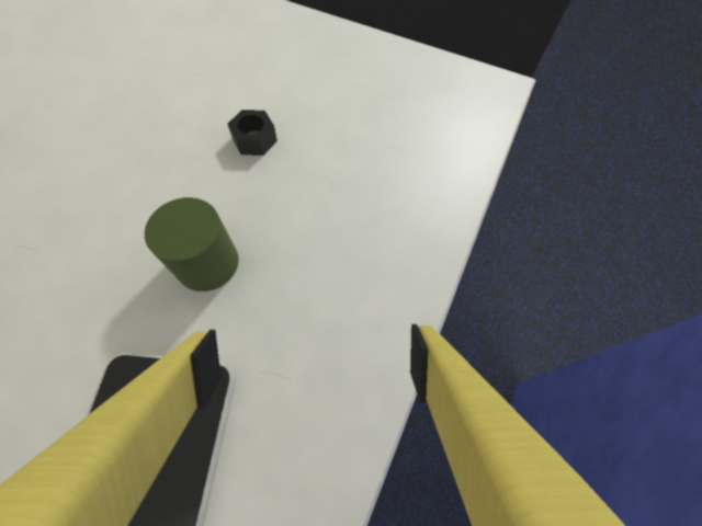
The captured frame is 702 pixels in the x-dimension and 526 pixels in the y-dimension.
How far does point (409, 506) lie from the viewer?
3.117 feet

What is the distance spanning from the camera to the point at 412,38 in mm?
606

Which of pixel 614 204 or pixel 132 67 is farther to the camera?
pixel 614 204

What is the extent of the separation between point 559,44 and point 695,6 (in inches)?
32.95

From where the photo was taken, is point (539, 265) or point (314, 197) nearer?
point (314, 197)

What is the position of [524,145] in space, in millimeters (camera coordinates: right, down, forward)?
(676, -458, 1487)

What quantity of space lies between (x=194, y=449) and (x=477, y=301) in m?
1.100

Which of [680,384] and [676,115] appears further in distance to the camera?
[676,115]

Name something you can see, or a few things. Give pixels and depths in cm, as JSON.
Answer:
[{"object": "cylinder", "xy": [192, 243], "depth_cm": 21.7}, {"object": "nut", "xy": [249, 125], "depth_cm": 31.1}]

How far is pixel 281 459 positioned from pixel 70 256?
0.650 feet

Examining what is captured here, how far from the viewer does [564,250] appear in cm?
128.3

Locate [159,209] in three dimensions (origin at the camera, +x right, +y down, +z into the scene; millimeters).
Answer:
(-113, -32, 227)

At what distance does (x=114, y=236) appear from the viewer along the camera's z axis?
27.1 centimetres

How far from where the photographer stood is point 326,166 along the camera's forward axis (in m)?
0.303

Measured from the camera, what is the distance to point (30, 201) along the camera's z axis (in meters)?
0.282

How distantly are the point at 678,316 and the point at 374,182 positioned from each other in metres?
1.358

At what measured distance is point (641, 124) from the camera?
1.551 meters

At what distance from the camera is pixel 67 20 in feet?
1.235
